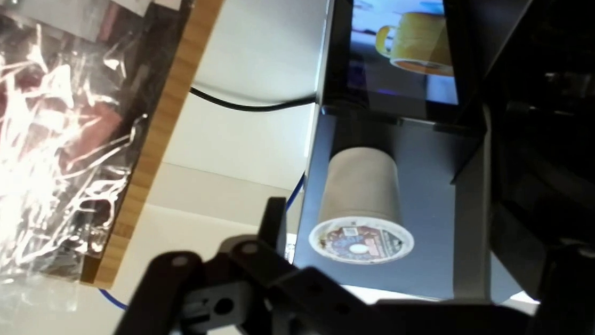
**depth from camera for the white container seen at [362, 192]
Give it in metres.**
0.178

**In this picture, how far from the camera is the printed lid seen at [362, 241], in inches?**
7.2

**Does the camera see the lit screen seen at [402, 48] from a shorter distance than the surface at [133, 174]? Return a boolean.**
false

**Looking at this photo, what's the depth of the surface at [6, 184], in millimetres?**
146

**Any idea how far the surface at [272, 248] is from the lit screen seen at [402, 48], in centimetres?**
14.6

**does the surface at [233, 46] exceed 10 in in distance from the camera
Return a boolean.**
true

